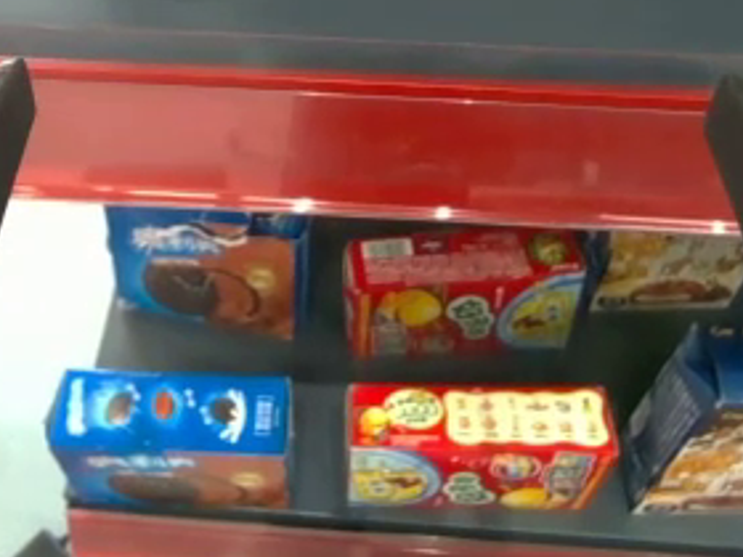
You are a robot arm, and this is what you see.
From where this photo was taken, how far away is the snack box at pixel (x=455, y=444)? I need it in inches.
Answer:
18.6 in
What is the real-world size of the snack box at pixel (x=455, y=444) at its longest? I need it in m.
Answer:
0.145 m
